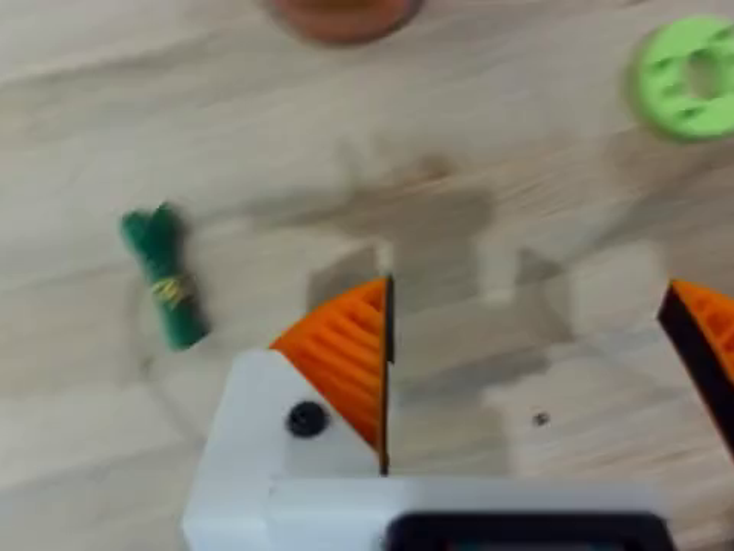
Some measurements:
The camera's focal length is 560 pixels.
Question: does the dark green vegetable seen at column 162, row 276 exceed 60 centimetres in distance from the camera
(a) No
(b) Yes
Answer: (a) No

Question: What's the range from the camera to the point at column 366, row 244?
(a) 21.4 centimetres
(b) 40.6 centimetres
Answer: (b) 40.6 centimetres

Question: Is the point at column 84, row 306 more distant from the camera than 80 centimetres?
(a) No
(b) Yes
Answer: (a) No

